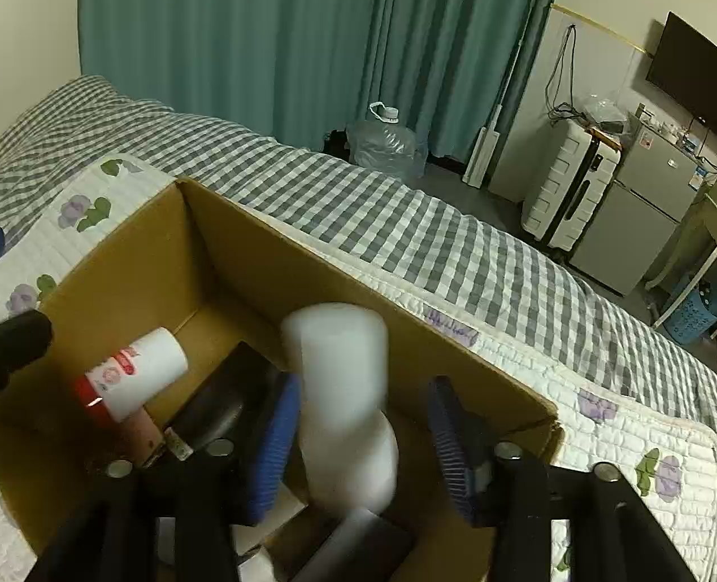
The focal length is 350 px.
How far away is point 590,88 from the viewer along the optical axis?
1.241m

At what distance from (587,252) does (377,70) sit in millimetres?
1538

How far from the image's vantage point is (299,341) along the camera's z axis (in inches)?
5.30

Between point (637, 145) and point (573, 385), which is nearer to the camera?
point (573, 385)

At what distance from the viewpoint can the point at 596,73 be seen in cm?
117.4

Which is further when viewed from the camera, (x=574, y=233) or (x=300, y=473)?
(x=574, y=233)

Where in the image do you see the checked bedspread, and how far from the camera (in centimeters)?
(420, 229), 31.8 centimeters

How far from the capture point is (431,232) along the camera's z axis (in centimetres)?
31.6

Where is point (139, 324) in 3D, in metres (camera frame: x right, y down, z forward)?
(-0.142, 0.021, 0.193)

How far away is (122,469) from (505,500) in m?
0.091

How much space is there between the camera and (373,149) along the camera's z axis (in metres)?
1.357

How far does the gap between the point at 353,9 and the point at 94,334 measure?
1.946 m

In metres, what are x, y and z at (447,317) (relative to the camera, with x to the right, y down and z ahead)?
(0.066, 0.020, 0.253)

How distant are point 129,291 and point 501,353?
25.4 cm

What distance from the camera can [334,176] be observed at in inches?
14.14

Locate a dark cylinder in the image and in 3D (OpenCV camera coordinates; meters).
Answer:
(229, 398), at (-0.081, 0.067, 0.200)

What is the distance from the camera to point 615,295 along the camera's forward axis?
4.751ft

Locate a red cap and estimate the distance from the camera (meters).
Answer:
(91, 399), 0.145 meters

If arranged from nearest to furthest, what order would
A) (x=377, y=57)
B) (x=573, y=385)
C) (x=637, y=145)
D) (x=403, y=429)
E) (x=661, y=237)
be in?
(x=403, y=429) → (x=573, y=385) → (x=637, y=145) → (x=661, y=237) → (x=377, y=57)

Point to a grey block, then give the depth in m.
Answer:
(353,562), 0.139 m

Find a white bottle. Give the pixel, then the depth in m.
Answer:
(342, 410), 0.138 m

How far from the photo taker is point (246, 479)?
71 mm
